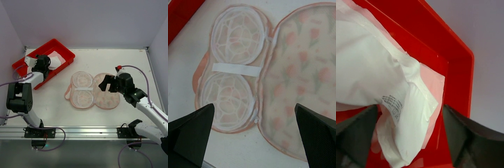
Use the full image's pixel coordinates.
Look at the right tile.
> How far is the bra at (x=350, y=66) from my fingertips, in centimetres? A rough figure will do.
It measures 10 centimetres.
